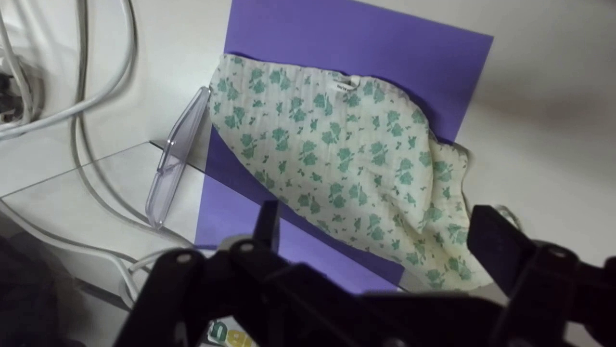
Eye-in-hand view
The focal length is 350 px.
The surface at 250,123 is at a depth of 0.39 m.
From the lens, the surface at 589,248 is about 0.37 m away.
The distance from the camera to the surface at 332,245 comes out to 0.42 m.
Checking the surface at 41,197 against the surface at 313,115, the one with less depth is the surface at 313,115.
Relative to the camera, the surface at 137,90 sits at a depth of 0.41 m.
